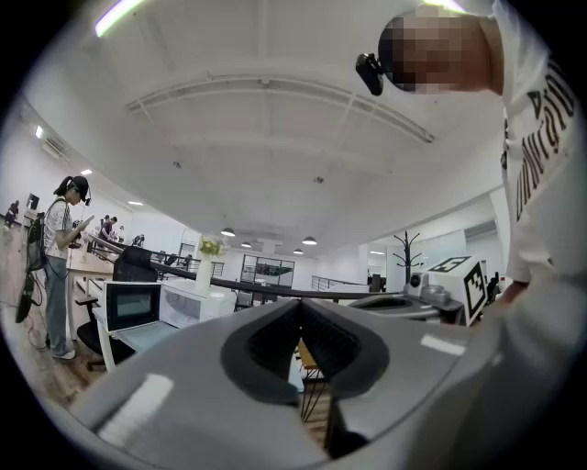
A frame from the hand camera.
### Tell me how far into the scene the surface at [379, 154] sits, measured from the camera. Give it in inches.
Somewhere near 92.5 inches.

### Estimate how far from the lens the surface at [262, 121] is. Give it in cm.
Estimated at 208.6 centimeters.

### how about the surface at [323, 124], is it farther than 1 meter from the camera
Yes.

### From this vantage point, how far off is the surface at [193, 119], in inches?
About 74.4 inches.

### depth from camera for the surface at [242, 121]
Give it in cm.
I'd say 207.9 centimeters.

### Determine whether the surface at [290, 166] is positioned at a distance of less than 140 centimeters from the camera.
No.

